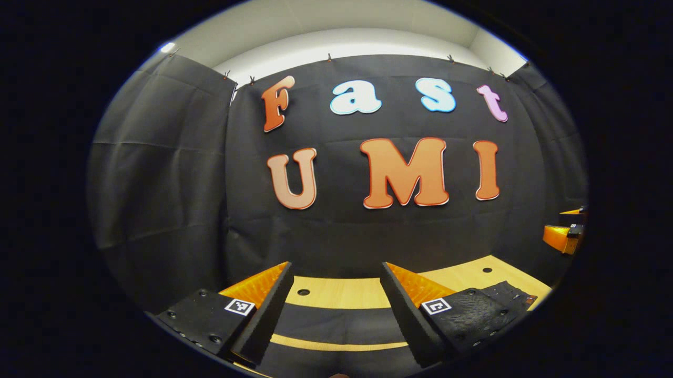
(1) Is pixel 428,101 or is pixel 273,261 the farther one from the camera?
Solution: pixel 273,261
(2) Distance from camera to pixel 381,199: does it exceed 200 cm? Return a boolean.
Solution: False
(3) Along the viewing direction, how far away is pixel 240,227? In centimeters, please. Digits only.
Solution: 88.5
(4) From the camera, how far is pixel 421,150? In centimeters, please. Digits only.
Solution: 63.1
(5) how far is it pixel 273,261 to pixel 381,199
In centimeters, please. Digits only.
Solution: 71.9
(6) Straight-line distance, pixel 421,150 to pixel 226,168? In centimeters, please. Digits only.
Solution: 110.0
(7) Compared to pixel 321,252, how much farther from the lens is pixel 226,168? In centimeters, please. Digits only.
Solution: 12.7
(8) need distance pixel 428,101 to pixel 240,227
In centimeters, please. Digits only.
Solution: 128.1
